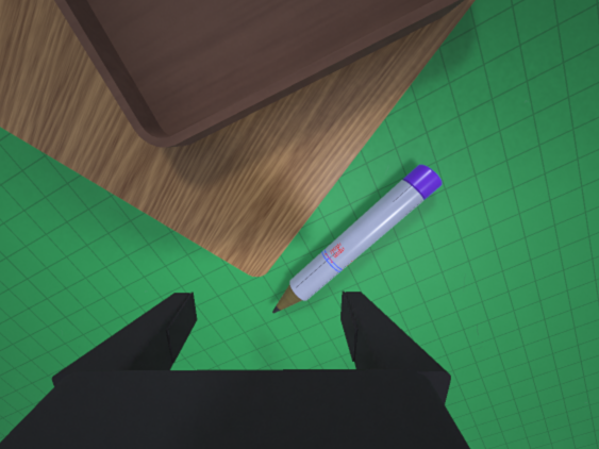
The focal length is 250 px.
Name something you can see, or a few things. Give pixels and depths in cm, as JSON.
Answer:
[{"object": "marker", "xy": [361, 234], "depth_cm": 14.0}]

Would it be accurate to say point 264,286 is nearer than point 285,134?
No

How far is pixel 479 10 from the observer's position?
0.121 metres

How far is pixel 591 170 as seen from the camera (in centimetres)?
14.8

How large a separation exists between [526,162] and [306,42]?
138 mm

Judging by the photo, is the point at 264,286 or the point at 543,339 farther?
the point at 543,339

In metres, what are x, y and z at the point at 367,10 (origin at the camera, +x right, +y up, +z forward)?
(0.031, 0.099, 0.116)

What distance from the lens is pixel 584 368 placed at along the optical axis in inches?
7.85

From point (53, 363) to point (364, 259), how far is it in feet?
0.812

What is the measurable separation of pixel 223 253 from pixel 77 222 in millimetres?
92

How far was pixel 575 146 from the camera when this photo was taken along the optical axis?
14.3 centimetres

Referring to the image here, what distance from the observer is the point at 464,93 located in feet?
0.434

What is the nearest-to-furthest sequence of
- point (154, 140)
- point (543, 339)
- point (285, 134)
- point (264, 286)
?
1. point (154, 140)
2. point (285, 134)
3. point (264, 286)
4. point (543, 339)

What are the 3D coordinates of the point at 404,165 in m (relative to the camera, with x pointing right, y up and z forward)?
(0.059, 0.034, 0.144)

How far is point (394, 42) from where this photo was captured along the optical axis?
0.404 feet

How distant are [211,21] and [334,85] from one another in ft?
0.215

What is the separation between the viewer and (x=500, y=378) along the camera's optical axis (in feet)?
0.659

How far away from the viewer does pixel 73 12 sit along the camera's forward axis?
0.098 meters
